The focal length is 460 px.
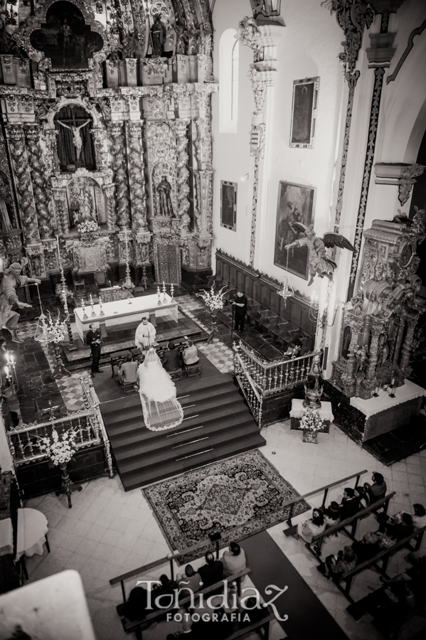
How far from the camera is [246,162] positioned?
622 inches

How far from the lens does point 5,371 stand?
10086 mm

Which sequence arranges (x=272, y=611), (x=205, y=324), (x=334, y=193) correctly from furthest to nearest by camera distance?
(x=205, y=324) → (x=334, y=193) → (x=272, y=611)

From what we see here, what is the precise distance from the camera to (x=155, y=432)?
10758 millimetres

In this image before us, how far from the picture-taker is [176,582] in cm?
688

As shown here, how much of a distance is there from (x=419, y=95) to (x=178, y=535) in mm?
9910

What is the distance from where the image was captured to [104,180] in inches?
731

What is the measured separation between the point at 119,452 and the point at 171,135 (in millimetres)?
13079

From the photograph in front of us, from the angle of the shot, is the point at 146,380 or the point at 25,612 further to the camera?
the point at 146,380

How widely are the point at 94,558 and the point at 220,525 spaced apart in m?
2.42

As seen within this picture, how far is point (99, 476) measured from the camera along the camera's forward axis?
33.6ft

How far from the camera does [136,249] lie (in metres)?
19.4

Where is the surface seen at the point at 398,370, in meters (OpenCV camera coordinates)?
(4.67, 1.26, 11.58)

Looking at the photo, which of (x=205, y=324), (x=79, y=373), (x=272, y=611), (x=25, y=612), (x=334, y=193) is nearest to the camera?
(x=25, y=612)

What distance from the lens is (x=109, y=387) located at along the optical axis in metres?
12.0

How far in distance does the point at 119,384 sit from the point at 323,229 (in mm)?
6806

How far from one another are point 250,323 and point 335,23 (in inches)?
353

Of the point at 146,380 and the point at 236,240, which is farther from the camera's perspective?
the point at 236,240

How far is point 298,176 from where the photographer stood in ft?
43.2

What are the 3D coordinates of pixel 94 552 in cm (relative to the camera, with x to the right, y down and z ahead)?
(-218, 428, 846)

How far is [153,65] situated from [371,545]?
17091mm

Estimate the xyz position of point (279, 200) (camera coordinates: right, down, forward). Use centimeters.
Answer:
(206, -367, 1418)

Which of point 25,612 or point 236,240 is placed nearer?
point 25,612
